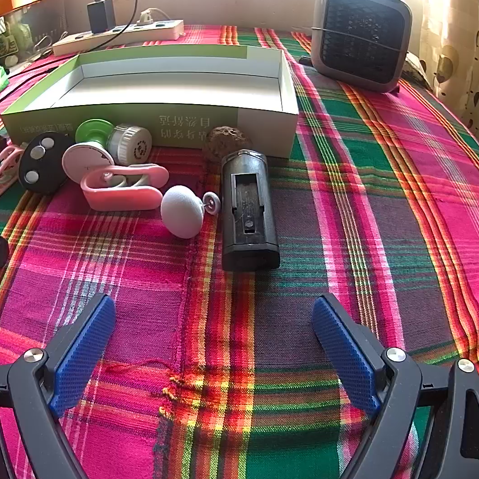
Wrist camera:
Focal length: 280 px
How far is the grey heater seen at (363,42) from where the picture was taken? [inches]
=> That's 8.9 in.
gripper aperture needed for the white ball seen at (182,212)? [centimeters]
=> 2.4 cm or so.
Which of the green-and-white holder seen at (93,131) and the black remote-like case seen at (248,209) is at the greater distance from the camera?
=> I'd go with the green-and-white holder.
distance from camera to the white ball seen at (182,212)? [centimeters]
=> The depth is 13.0 cm.
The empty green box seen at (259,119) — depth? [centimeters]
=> Close to 15.9 cm.
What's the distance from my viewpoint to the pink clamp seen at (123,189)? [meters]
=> Roughly 0.140 m from the viewpoint.
